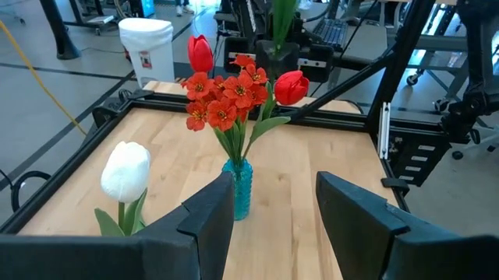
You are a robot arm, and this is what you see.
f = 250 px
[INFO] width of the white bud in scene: 3.1 cm
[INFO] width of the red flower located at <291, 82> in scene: 3.9 cm
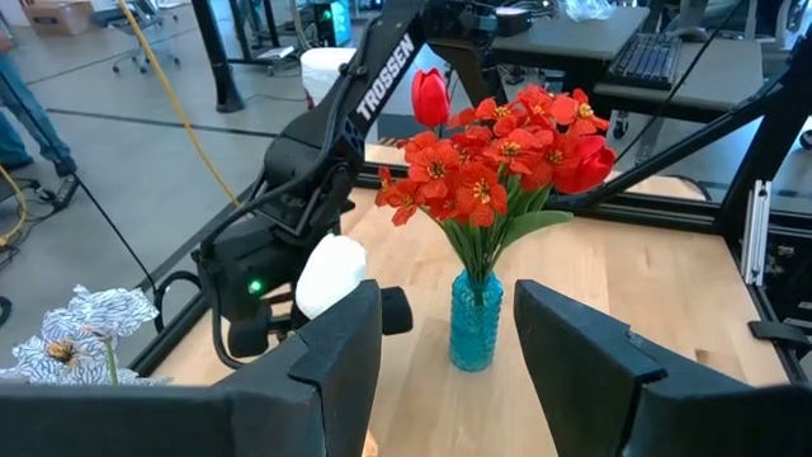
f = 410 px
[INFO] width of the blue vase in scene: 5.1 cm
